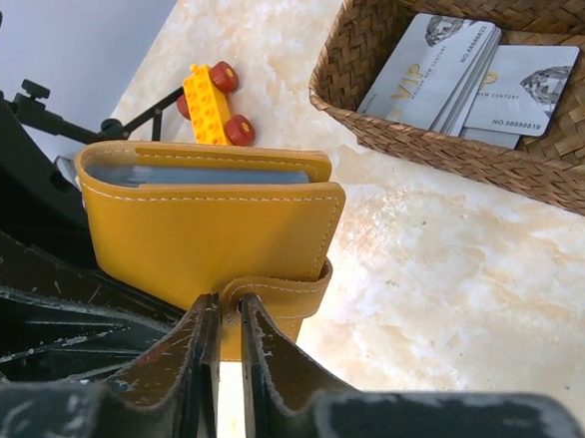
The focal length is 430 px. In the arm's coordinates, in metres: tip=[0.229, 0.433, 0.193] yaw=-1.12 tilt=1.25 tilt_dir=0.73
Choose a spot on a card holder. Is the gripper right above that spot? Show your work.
Card holder: at (226, 238)
Going straight down, the gripper lands at: (402, 332)
Offset right in the image ≈ 0.018 m, after correcting for the viewing angle (in raw pixels, the point is left of the landing spot)
Offset up in the image ≈ 0.015 m
Image right, in the arm's axes = (cos(yaw), sin(yaw)) = (cos(-1.12), sin(-1.12)) = (0.436, -0.900)
Image up, in the arm's axes = (-sin(yaw), cos(yaw)) = (0.900, 0.436)
Move = offset right * image right + offset up * image up = 0.018 * (0.436, -0.900) + 0.015 * (0.900, 0.436) = (0.021, -0.010) m
New position = tip + move = (0.229, 0.433) + (0.021, -0.010) = (0.250, 0.423) m
Distance to move = sqrt(0.021^2 + (-0.010)^2) = 0.023 m
Lined up (within 0.02 m)? 0.023 >= 0.02, so no
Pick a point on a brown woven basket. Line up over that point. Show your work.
Brown woven basket: at (552, 170)
Going straight down, the gripper lands at: (402, 332)
Offset right in the image ≈ 0.096 m
Offset up in the image ≈ 0.058 m
Image right, in the arm's axes = (cos(yaw), sin(yaw)) = (cos(-1.12), sin(-1.12)) = (0.436, -0.900)
Image up, in the arm's axes = (-sin(yaw), cos(yaw)) = (0.900, 0.436)
Move = offset right * image right + offset up * image up = 0.096 * (0.436, -0.900) + 0.058 * (0.900, 0.436) = (0.094, -0.061) m
New position = tip + move = (0.229, 0.433) + (0.094, -0.061) = (0.323, 0.372) m
Distance to move = sqrt(0.094^2 + (-0.061)^2) = 0.112 m
Lined up before the move (within 0.02 m)? 0.112 >= 0.02, so no
